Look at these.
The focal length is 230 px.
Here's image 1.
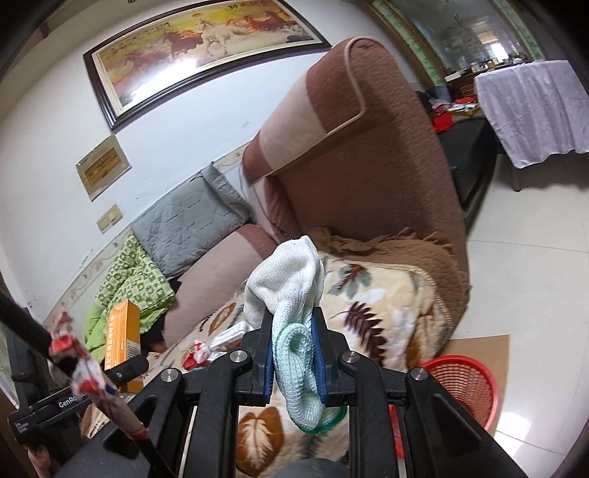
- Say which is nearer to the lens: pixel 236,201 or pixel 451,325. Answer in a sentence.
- Between pixel 236,201 and pixel 451,325, the one closer to the camera is pixel 451,325.
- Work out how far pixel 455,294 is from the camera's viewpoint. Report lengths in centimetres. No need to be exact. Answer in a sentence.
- Pixel 455,294 lies at roughly 42 centimeters from the camera.
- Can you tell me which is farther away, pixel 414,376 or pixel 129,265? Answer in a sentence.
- Of pixel 414,376 and pixel 129,265, the camera is farther from pixel 129,265.
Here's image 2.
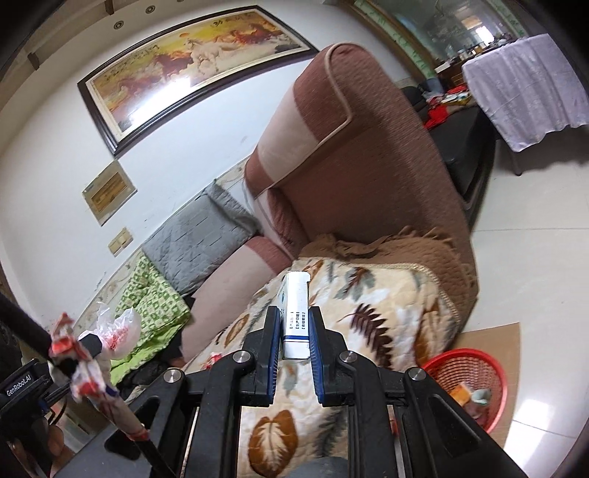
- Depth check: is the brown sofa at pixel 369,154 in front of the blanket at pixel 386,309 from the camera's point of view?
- No
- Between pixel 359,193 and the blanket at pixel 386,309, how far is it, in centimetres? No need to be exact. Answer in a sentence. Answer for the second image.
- The direct distance between the blanket at pixel 386,309 and pixel 359,193 works out to 36 centimeters.
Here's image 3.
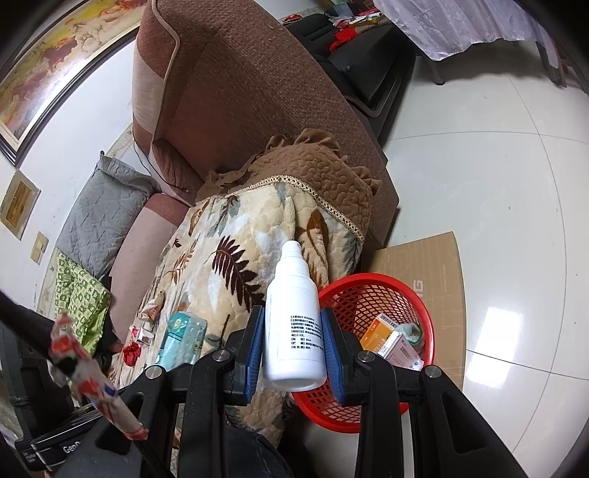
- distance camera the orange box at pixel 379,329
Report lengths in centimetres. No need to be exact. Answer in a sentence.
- The orange box at pixel 379,329 sits 34 centimeters from the camera.
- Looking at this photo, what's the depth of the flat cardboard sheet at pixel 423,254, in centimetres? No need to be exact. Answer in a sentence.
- As far as I can tell, the flat cardboard sheet at pixel 423,254 is 43 centimeters from the camera.
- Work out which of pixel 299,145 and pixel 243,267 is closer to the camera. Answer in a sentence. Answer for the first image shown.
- Comparing pixel 299,145 and pixel 243,267, the smaller distance from the camera belongs to pixel 299,145.
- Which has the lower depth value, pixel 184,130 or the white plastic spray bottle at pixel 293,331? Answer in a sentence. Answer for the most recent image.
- Comparing how far pixel 184,130 and the white plastic spray bottle at pixel 293,331 are from the camera, the nearer is the white plastic spray bottle at pixel 293,331.
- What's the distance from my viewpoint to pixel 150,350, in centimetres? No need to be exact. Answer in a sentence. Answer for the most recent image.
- The camera depth at pixel 150,350 is 43 centimeters.
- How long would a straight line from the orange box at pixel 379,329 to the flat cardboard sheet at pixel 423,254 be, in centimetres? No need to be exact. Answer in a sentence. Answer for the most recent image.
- The straight-line distance between the orange box at pixel 379,329 and the flat cardboard sheet at pixel 423,254 is 21 centimeters.
